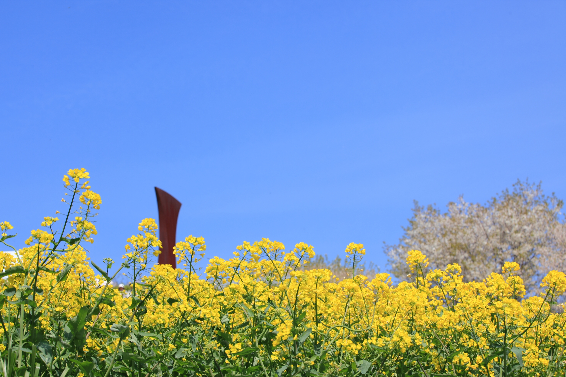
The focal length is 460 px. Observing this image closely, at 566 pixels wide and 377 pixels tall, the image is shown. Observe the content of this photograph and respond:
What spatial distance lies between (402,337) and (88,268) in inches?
90.5

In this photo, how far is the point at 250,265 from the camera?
343 cm

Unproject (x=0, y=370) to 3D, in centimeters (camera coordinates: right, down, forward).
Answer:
(-169, 109, 275)

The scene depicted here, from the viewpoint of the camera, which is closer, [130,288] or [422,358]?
[422,358]

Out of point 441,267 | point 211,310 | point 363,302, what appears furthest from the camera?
point 441,267

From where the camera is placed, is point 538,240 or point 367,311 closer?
point 367,311

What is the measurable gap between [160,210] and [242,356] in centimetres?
1110

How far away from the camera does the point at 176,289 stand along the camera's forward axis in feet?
11.2

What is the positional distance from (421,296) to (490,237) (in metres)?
18.3

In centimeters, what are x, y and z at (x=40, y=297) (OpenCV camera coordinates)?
(-196, 88, 371)

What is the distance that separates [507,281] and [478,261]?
55.3 ft

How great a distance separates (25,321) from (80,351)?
41 centimetres

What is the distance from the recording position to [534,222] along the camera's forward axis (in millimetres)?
20000

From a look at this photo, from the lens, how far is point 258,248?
3.43m

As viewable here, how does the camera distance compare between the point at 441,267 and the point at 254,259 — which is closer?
the point at 254,259

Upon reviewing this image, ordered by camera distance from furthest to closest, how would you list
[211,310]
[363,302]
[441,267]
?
[441,267] → [363,302] → [211,310]

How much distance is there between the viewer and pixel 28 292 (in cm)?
265

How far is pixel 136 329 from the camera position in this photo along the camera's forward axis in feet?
11.0

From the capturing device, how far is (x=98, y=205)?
3.03m

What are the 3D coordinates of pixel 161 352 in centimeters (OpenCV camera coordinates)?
(-71, 95, 265)

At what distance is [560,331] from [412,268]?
1.22 meters

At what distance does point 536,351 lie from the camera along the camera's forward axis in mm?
3377

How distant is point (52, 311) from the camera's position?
3.12m
